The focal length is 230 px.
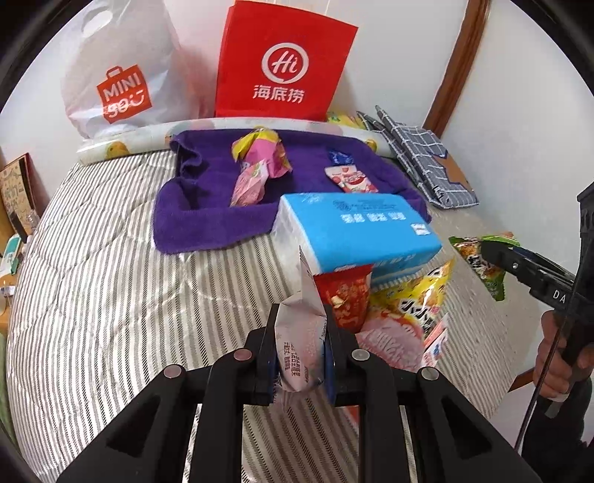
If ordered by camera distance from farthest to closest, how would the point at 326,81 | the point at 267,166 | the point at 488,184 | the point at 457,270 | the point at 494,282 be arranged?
the point at 488,184
the point at 326,81
the point at 457,270
the point at 267,166
the point at 494,282

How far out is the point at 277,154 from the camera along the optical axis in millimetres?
263

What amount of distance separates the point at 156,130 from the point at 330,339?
378 mm

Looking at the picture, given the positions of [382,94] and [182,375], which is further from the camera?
[382,94]

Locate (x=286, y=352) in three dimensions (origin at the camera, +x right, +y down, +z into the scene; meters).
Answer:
(-0.006, 0.040, 0.085)

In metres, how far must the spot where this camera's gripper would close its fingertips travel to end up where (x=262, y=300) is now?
0.07

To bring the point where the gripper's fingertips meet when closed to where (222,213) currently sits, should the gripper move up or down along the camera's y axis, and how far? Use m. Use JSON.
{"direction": "up", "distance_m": 0.069}

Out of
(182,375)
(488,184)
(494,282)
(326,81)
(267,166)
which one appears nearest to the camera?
(182,375)

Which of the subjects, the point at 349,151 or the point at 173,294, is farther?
the point at 349,151

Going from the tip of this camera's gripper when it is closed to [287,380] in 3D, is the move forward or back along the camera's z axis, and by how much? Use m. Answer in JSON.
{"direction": "back", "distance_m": 0.052}

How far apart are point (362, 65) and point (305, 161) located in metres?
0.39

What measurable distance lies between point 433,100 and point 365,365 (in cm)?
87.1

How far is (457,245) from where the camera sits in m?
0.18

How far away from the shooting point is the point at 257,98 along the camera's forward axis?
0.35m

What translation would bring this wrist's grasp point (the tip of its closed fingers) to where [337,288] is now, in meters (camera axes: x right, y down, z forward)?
(0.025, -0.010, 0.026)

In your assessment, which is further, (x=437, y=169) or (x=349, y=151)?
(x=437, y=169)

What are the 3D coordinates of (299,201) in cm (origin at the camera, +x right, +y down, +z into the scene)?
(-0.2, -4.3, 19.0)

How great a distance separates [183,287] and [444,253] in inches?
13.62

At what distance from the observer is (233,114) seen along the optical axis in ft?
1.18

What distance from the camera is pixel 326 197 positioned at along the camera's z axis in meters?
0.20

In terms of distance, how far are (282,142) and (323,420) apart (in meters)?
0.39

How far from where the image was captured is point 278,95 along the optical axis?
1.159 ft

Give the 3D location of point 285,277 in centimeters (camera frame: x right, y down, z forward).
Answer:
(-1.5, 2.2, 20.8)

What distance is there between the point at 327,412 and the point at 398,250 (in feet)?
0.47

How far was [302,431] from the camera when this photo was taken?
12.5 centimetres

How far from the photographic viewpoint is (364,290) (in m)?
0.17

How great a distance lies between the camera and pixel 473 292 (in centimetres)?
25.9
